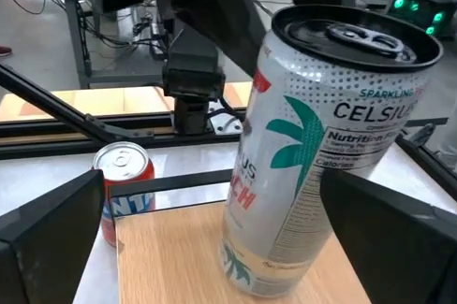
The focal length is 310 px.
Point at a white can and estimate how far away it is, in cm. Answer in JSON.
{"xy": [321, 147], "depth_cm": 10.7}
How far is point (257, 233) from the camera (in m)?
0.145
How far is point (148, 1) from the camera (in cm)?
16.4
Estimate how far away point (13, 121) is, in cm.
50.4
